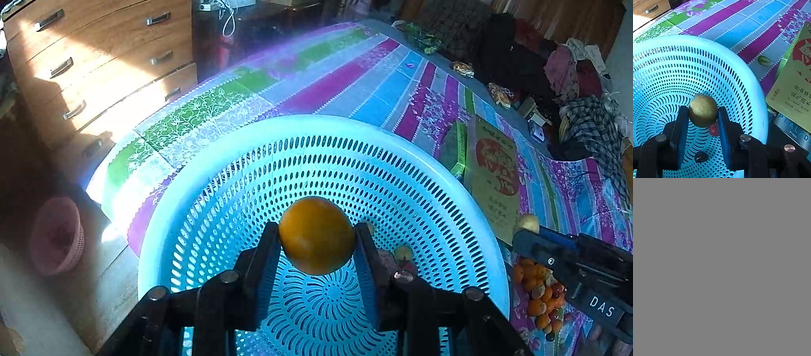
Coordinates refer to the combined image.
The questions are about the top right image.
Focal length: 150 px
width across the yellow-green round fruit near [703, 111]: 2.4 cm.
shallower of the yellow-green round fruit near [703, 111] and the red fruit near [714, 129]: The yellow-green round fruit.
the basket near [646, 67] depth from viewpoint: 33.1 cm.
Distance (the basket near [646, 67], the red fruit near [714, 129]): 21.0 cm.
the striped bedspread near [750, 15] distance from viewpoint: 51.2 cm.
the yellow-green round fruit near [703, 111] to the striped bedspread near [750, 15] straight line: 51.0 cm.
